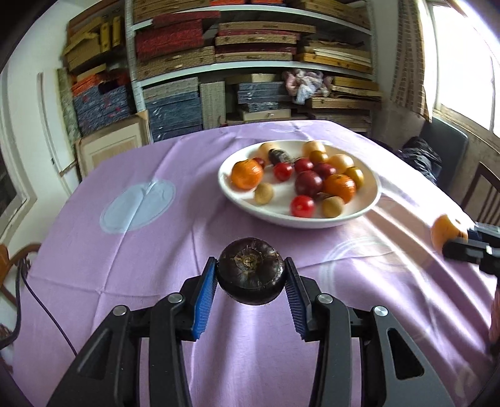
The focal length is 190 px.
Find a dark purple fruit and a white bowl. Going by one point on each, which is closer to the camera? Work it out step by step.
Dark purple fruit: at (251, 271), depth ~ 10.7 cm
White bowl: at (237, 200), depth ~ 23.0 cm
Comparison: 10.7 < 23.0
Answer: dark purple fruit
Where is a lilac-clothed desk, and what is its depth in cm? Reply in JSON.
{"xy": [131, 266], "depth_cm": 20.1}
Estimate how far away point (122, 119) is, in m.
1.05
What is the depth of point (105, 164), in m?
0.51
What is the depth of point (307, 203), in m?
0.22
